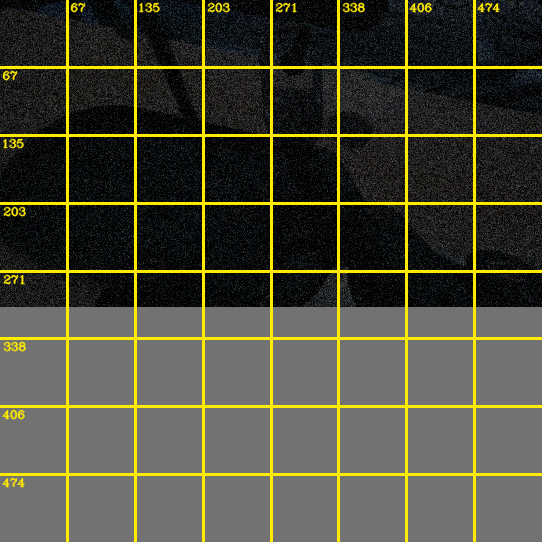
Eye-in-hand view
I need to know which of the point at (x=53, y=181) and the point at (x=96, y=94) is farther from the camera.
point at (x=96, y=94)
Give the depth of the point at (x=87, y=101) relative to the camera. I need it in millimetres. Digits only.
328
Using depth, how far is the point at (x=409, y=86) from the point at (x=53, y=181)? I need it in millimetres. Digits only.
1396
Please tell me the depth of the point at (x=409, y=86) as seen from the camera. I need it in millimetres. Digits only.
1306
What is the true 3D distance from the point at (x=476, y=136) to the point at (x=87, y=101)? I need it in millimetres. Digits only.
449
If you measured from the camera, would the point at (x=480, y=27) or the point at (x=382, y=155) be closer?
point at (x=382, y=155)
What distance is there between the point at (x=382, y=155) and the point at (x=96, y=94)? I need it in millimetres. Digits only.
340
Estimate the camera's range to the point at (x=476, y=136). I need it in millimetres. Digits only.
307
